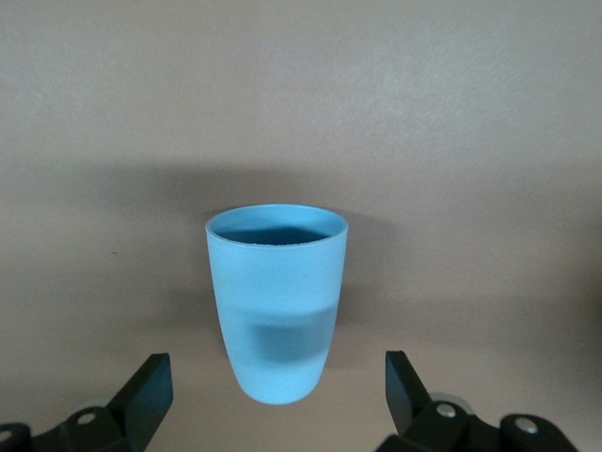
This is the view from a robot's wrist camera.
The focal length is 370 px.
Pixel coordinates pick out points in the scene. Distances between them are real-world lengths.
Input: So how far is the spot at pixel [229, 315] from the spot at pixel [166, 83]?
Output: 5.8 in.
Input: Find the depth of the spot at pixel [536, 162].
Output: 8.9 in.
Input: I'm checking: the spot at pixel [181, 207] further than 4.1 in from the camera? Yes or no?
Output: Yes.
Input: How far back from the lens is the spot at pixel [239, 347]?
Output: 8.5 in.
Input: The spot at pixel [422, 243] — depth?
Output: 9.5 in.
